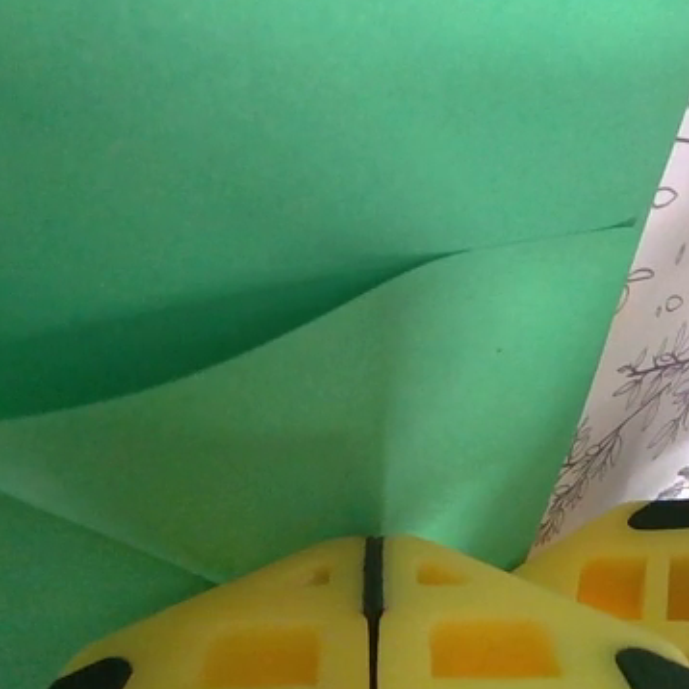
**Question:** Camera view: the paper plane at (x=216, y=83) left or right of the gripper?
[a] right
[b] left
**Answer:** [b]

